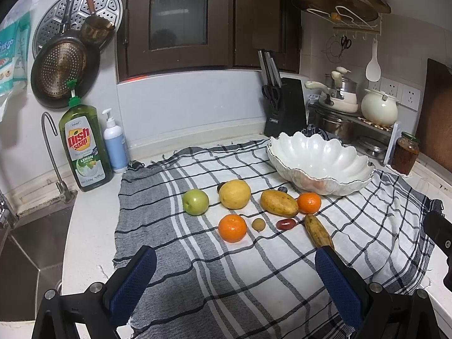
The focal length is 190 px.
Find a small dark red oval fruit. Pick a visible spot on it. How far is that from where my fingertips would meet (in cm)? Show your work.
Where the fingertips would meet: at (235, 242), depth ≈ 13.1 cm
Small dark red oval fruit: at (286, 223), depth ≈ 32.2 cm
Forward = object depth - fingertip depth = 32.2 - 13.1 = 19.1 cm
Right of the fingertips ≈ 8.6 cm
Down from the fingertips ≈ 2.0 cm
Straight-line distance = √(forward² + right² + down²) = √(19.1² + 8.6² + 2.0²) = 21.0 cm
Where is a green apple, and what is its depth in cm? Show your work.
Location: (196, 201)
Edges: (182, 203), (209, 201)
Size in the image = √((209 - 182)² + (203 - 201)²) = 27 px
Actual size ≈ 4.9 cm
Depth = focal length × actual size / size in the image = 190 × 4.9 / 27 = 34.5 cm
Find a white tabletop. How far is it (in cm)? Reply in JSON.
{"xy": [87, 230], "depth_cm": 30.9}
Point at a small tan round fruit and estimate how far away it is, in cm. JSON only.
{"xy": [258, 224], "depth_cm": 31.9}
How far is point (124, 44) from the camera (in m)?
0.391
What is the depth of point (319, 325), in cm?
18.6
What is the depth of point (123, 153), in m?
0.470
